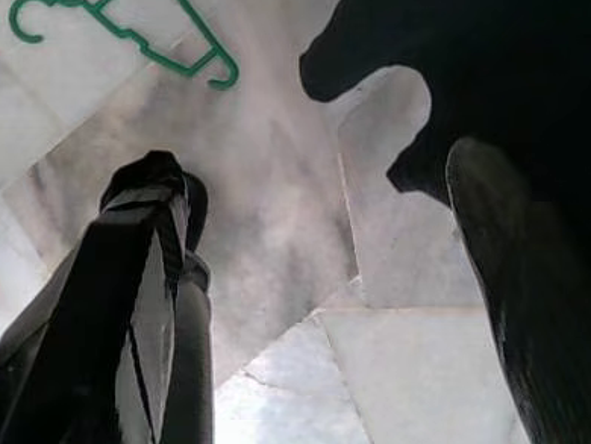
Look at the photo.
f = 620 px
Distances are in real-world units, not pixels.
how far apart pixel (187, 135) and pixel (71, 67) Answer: 13.8 centimetres
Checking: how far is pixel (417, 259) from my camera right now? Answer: 66.5 centimetres
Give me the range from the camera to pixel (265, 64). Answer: 62.2 centimetres
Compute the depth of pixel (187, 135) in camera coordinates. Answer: 62.8 centimetres
